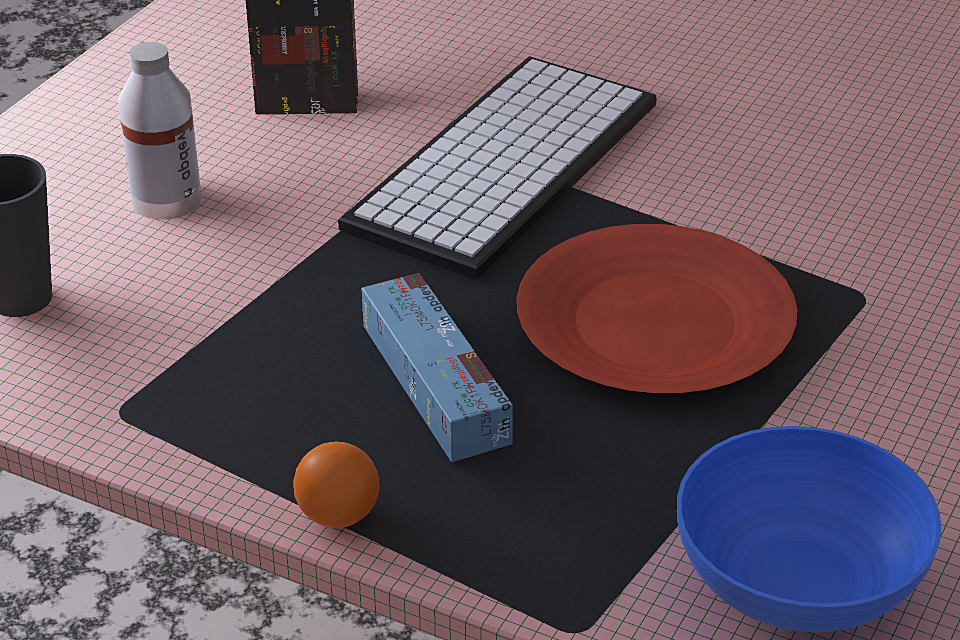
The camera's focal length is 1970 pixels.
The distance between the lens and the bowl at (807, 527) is 1.30 m.
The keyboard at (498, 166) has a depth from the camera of 1.63 m.
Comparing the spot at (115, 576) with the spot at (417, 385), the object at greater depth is the spot at (115, 576).
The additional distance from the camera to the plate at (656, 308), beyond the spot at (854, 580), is 0.23 m.
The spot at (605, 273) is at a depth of 1.53 m.
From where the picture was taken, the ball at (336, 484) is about 1.28 m away.
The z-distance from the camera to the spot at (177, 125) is 1.56 m.
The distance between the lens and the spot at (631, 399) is 1.42 m.
